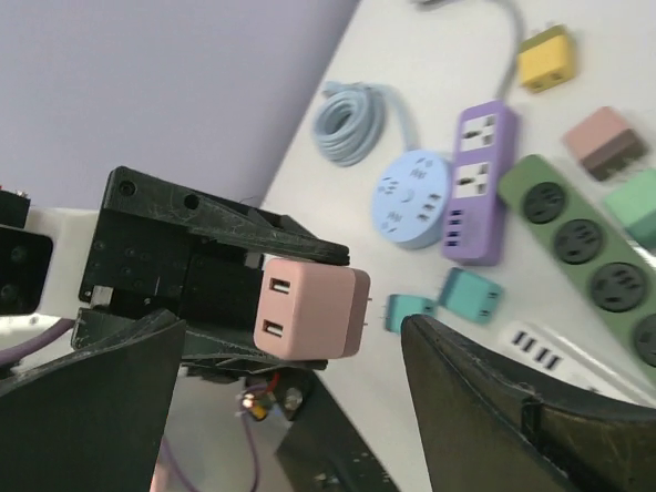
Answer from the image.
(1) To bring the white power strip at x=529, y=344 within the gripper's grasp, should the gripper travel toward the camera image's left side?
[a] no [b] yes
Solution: a
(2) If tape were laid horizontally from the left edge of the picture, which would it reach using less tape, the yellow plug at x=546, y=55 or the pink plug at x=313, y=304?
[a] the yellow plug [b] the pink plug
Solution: b
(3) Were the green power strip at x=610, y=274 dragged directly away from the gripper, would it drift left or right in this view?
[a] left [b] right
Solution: b
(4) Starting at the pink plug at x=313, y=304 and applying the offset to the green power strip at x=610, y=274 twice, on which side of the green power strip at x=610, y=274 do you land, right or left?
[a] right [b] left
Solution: a
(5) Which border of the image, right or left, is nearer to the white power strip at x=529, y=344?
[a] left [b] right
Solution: b
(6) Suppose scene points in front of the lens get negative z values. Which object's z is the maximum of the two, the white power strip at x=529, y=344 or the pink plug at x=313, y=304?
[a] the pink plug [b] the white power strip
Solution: a
